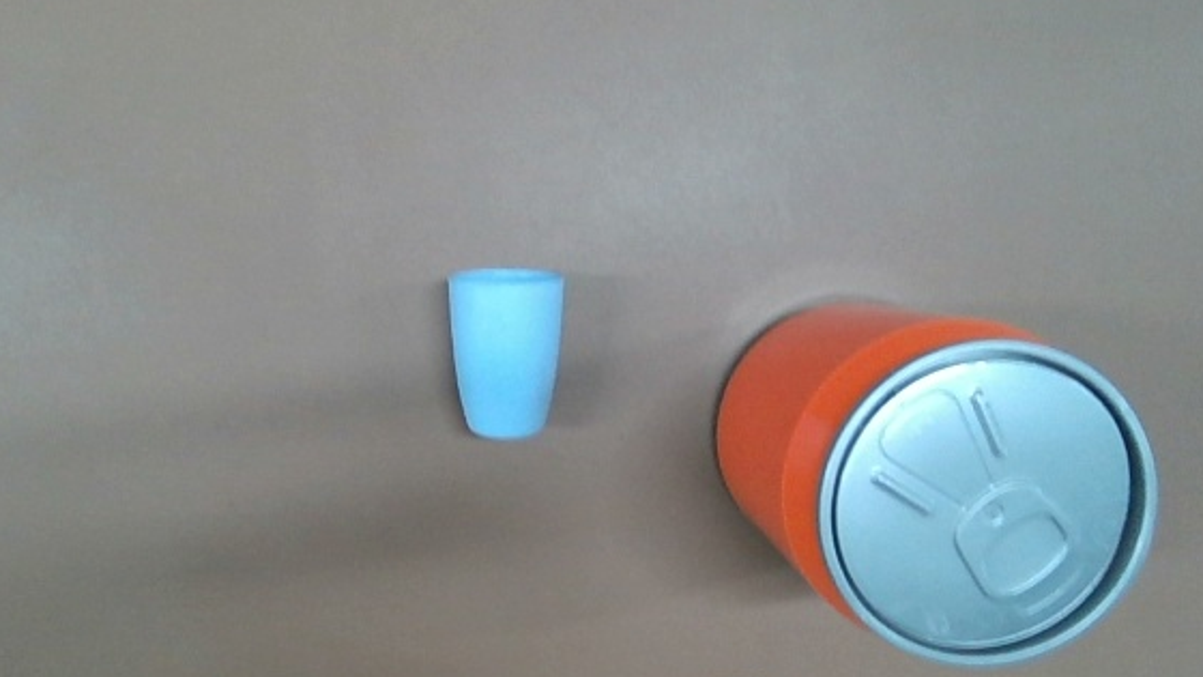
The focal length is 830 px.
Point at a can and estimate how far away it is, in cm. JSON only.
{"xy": [948, 473], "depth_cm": 40.0}
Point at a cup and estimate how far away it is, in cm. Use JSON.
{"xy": [505, 308], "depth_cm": 52.6}
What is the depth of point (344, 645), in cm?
63.5
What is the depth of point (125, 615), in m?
0.63
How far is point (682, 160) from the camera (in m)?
0.57
